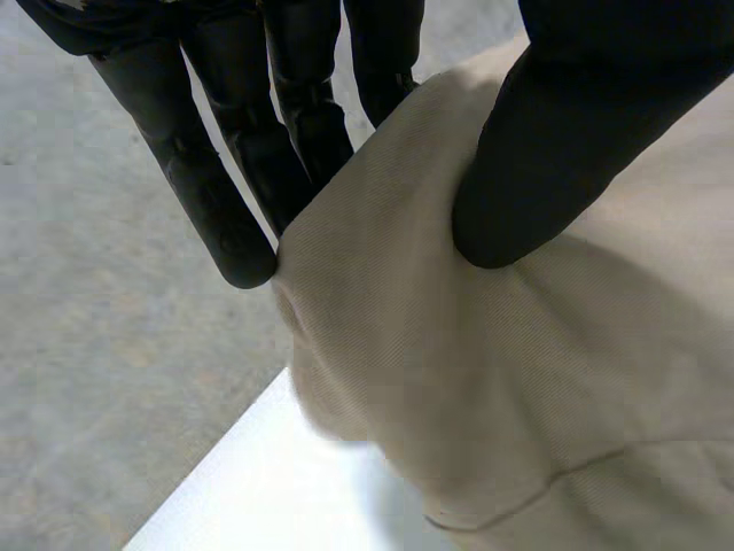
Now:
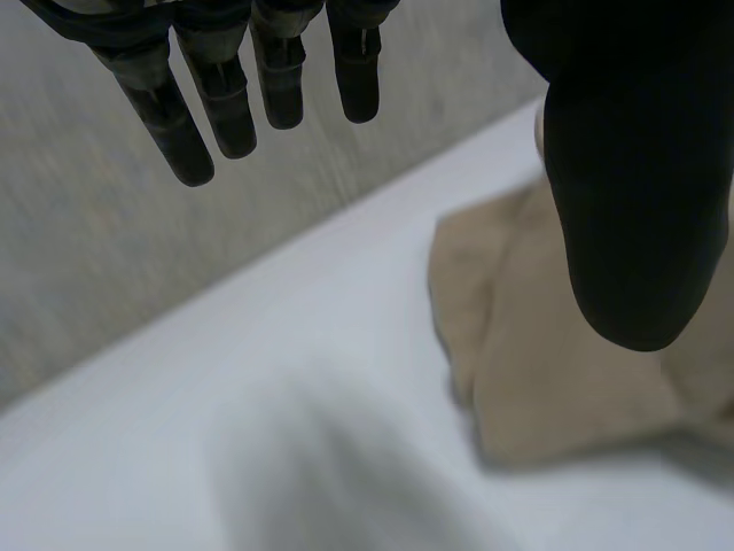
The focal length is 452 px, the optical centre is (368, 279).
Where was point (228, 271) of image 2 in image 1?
[281, 363]
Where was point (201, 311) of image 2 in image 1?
[264, 418]
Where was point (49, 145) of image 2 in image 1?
[69, 296]
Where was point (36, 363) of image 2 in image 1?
[116, 518]
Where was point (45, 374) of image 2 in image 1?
[128, 527]
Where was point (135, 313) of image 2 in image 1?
[200, 436]
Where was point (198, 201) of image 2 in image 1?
[230, 301]
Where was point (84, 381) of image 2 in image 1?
[166, 528]
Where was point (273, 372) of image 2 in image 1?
[358, 491]
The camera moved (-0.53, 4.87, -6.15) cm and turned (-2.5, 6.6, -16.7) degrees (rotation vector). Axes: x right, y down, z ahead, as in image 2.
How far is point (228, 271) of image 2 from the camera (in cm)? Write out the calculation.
Same point in image 1: (281, 363)
Lens distortion: small
Without the rotation = (281, 363) rotated by (2.5, -6.6, 16.7) degrees = (209, 308)
Parallax in y = 308 − 271 = 37 px
Pixels from centre = 308 − 279 = 29 px
Depth = (focal length × move down − pixels from centre × move ahead) ÷ parallax = (452 × 4.87 − 29 × (-6.15)) ÷ 37 = (2201.24 − (-178.35)) ÷ 37 = 2379.59 ÷ 37 = 64.3 cm
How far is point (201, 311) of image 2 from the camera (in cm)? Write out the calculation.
Same point in image 1: (264, 418)
Lens distortion: small
Without the rotation = (264, 418) rotated by (2.5, -6.6, 16.7) degrees = (175, 358)
Parallax in y = 358 − 311 = 47 px
Pixels from centre = 358 − 279 = 79 px
Depth = (focal length × move down − pixels from centre × move ahead) ÷ parallax = (452 × 4.87 − 79 × (-6.15)) ÷ 47 = (2201.24 − (-485.85)) ÷ 47 = 2687.09 ÷ 47 = 57.2 cm
